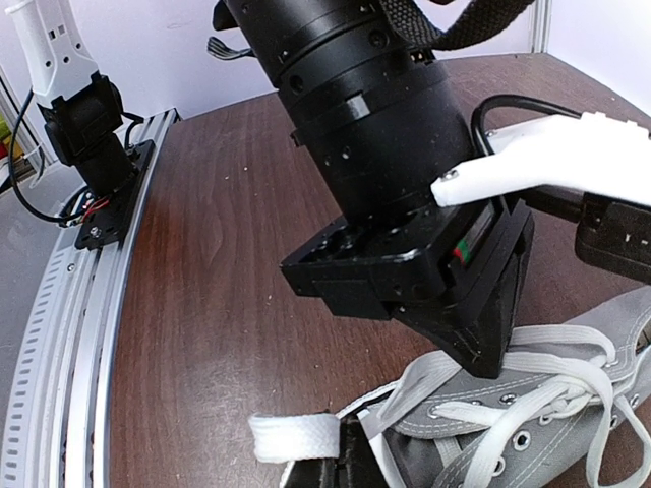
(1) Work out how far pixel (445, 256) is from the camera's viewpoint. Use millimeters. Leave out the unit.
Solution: 84
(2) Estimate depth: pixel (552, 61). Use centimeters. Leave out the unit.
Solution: 47.9
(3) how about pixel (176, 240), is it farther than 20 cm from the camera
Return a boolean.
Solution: True
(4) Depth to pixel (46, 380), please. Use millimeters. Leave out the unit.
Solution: 206
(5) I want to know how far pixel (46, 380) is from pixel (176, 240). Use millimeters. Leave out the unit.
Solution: 179
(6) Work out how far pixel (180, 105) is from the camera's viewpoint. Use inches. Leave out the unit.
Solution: 20.7
